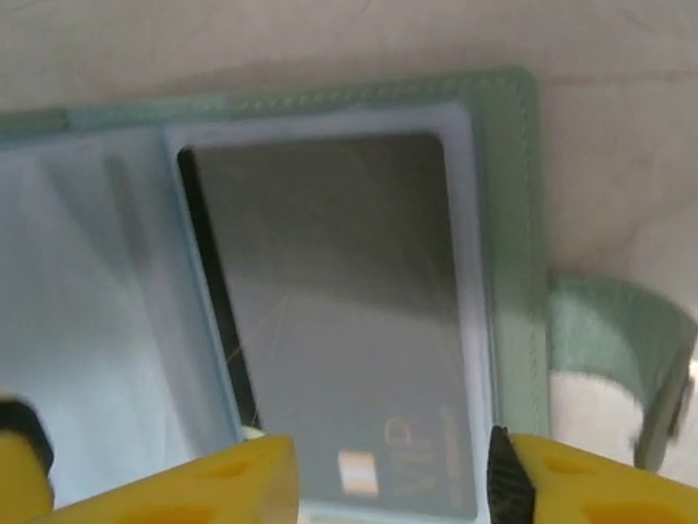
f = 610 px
Depth estimate for pixel [16, 344], please. Round it. Reply in plain English.
The distance from the camera to pixel [16, 344] is 15 centimetres.
how about pixel [416, 102], is it farther than 20 centimetres from the camera
Nope
Checking: how far is pixel [547, 110] from pixel [16, 344]? Round it. Reply in plain English.
Between pixel [547, 110] and pixel [16, 344], the distance is 14 centimetres.
camera to pixel [529, 367] distance pls
Round it. Reply in plain English.
The depth at pixel [529, 367] is 12 centimetres.
Which has the lower depth value, pixel [99, 156] or pixel [547, 110]? Reply in plain English.
In the depth comparison of pixel [99, 156] and pixel [547, 110], the closer one is pixel [547, 110].
distance from camera to pixel [290, 150]? Round it. Reply in plain English.
From where the picture was taken, pixel [290, 150] is about 11 centimetres away.
What distance is there between pixel [416, 102] and pixel [487, 245]? Round it. Reply in plain English.
Pixel [416, 102] and pixel [487, 245] are 3 centimetres apart.
